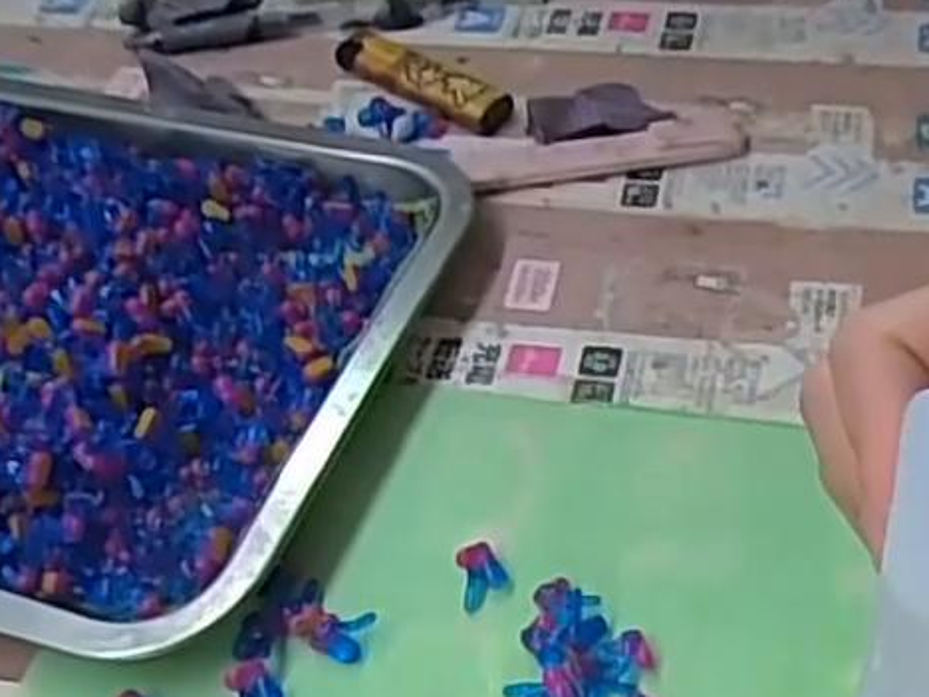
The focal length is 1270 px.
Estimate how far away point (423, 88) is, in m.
0.49
